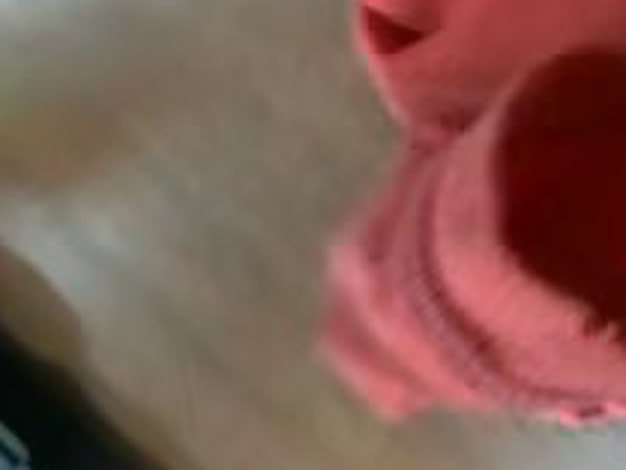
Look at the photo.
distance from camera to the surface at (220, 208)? 0.232 m.
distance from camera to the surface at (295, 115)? 0.206 m.
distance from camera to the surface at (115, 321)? 0.276 m.
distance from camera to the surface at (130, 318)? 0.271 m.
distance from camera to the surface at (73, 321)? 0.288 m.
